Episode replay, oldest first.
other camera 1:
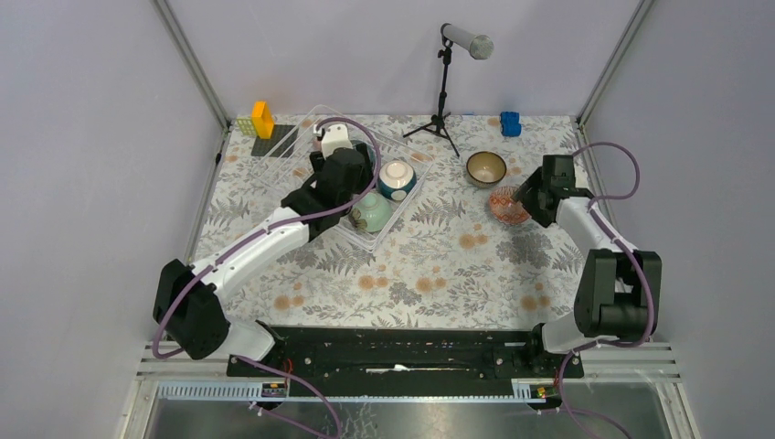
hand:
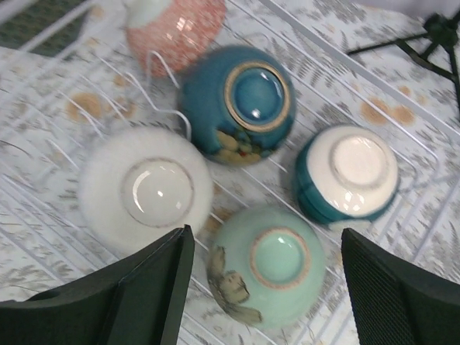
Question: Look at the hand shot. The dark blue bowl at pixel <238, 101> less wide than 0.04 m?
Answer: nope

